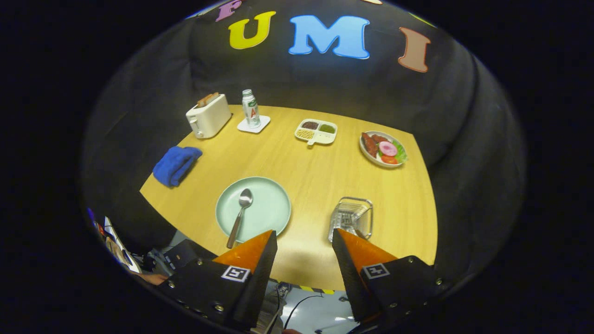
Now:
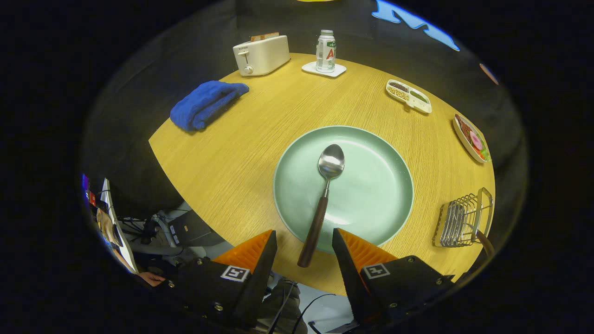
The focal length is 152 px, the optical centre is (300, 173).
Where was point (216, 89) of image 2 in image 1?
[181, 157]
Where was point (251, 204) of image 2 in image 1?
[209, 226]
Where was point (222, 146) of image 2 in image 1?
[191, 196]
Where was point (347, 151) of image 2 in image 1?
[254, 191]
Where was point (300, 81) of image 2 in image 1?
[236, 140]
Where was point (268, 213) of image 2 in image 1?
[218, 230]
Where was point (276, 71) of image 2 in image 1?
[220, 132]
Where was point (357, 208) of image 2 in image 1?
[260, 222]
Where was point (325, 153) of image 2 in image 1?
[241, 194]
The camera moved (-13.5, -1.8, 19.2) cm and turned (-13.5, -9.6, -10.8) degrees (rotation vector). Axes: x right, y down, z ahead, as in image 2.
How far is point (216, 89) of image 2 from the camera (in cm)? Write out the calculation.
Match in image 1: (181, 157)
Lens distortion: too large to triangulate
Estimated depth ≈ 27.8 cm
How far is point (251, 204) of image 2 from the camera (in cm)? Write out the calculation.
Match in image 1: (209, 226)
Lens distortion: too large to triangulate
Estimated depth ≈ 21.6 cm
